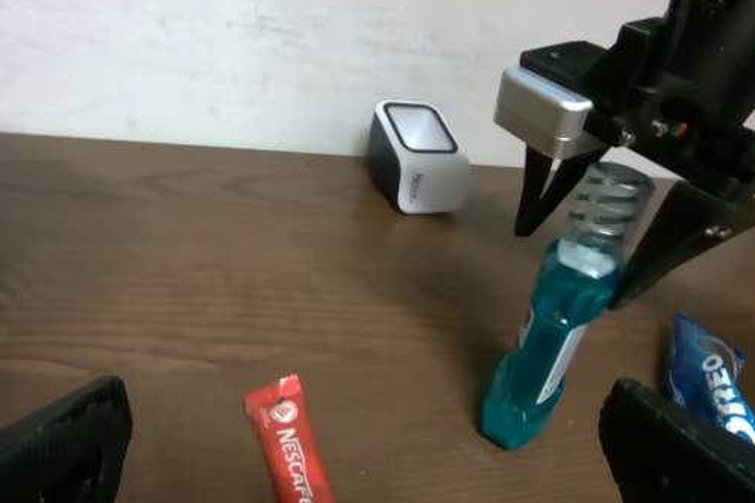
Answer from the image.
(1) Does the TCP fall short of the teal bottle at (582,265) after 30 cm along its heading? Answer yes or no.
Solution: no
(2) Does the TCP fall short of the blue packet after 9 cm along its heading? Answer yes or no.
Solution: yes
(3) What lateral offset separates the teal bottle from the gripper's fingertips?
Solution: 10.8 cm to the right
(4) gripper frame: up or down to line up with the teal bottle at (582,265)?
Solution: down
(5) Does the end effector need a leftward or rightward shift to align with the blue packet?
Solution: right
